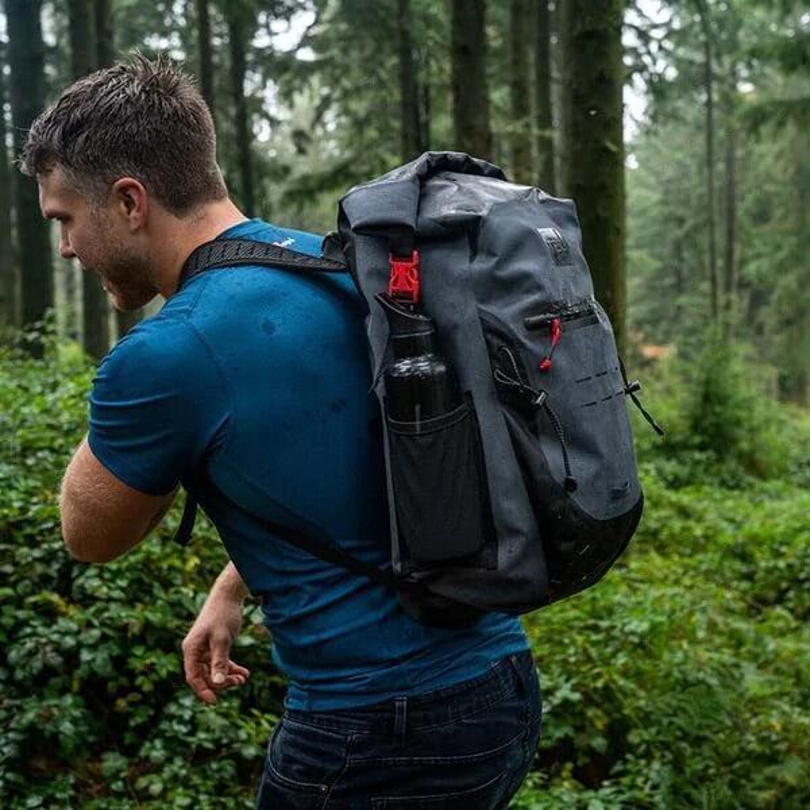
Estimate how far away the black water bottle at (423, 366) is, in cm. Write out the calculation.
Endpoints: (395, 297), (410, 423)
Physical size ≈ 23.2 cm
Apparent size = sqrt((410 - 395)^2 + (423 - 297)^2) = 127 px
Focal length ≈ 1030 px
Depth = focal length * physical size / apparent size = 1030 * 23.2 / 127 = 188.2 cm
